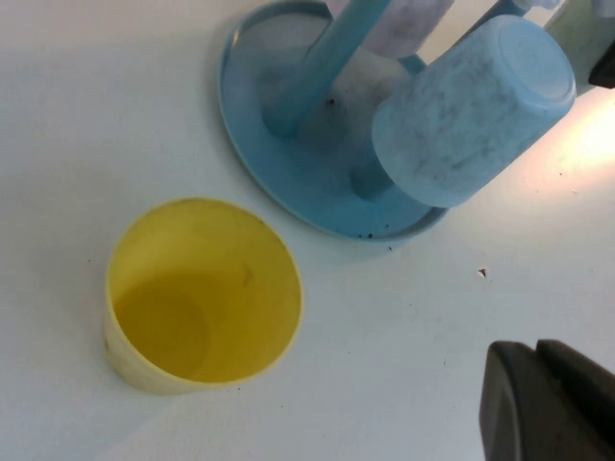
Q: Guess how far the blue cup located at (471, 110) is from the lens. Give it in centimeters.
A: 27.9
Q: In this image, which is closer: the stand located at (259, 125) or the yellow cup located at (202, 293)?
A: yellow cup
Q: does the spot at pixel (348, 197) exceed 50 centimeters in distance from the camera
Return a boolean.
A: False
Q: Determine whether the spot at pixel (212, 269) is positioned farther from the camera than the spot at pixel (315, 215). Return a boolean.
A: False
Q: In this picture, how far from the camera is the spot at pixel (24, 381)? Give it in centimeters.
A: 26.4
